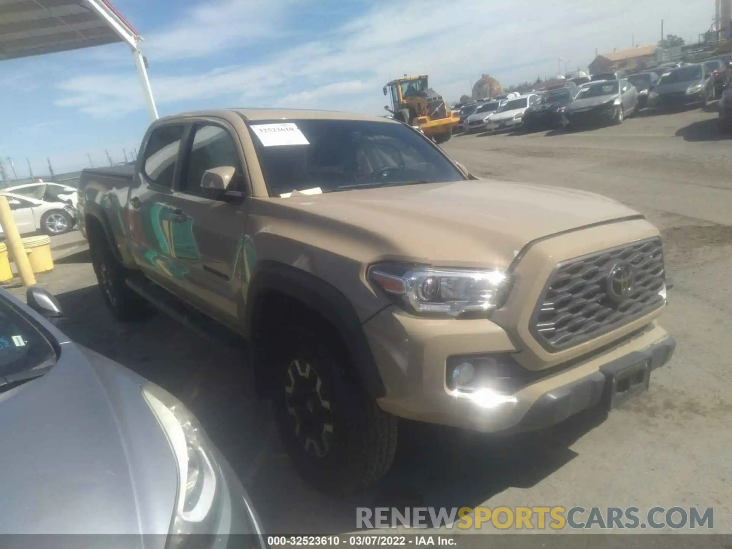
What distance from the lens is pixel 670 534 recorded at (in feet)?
8.28

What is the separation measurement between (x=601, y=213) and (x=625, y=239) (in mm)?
205

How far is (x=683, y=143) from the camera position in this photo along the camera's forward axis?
45.0 feet

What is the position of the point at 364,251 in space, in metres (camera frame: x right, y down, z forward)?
(-0.01, -0.10, 2.49)

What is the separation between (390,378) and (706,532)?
1.54 m

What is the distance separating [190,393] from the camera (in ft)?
13.9

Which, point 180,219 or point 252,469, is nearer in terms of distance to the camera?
point 252,469

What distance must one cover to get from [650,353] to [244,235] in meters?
2.17

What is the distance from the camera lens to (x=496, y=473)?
3039 mm

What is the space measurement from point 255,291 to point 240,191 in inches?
25.4

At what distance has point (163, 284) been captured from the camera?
4738 mm

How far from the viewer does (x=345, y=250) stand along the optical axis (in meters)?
2.56

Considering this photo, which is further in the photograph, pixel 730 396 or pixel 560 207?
pixel 730 396

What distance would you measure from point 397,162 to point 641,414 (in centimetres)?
219

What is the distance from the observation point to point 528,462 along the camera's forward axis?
10.2ft

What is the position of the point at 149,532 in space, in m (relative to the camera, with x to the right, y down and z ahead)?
(-0.57, 0.68, 1.53)

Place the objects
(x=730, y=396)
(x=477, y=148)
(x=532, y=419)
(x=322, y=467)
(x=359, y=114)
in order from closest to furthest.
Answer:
(x=532, y=419)
(x=322, y=467)
(x=730, y=396)
(x=359, y=114)
(x=477, y=148)

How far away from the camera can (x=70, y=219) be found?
14.9m

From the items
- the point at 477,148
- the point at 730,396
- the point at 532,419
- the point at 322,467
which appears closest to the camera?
the point at 532,419

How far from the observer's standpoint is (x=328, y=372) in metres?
2.62

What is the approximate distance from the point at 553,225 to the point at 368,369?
1.05 metres

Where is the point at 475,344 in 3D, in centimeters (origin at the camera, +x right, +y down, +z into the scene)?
(43, 28, 229)

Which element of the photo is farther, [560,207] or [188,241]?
[188,241]
